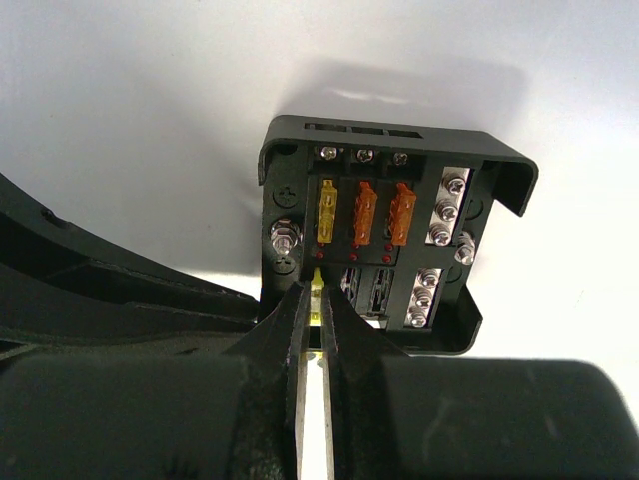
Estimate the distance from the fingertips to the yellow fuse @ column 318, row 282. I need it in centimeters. It measures 0.6 cm.
